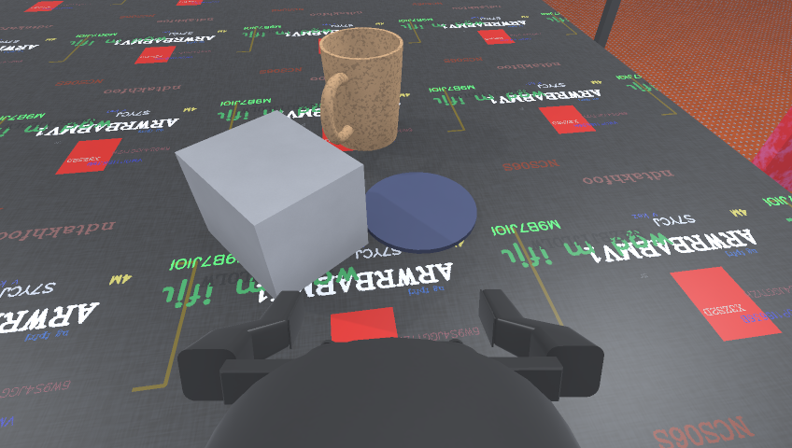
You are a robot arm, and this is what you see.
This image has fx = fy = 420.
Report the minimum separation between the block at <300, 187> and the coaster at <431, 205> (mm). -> 6 mm.
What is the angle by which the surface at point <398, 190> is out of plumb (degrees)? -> 90 degrees.
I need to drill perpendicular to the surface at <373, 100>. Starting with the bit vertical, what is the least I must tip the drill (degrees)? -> 87 degrees.
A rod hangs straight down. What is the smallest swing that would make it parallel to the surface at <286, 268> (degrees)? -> 0 degrees.
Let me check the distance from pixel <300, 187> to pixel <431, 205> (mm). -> 122 mm.
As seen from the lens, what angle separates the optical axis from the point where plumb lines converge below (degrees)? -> 46 degrees.
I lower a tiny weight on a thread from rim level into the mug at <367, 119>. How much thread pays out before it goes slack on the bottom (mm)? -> 86 mm.
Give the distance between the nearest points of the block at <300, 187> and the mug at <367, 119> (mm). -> 34 mm.
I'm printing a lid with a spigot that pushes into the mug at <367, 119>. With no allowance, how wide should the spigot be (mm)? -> 65 mm.
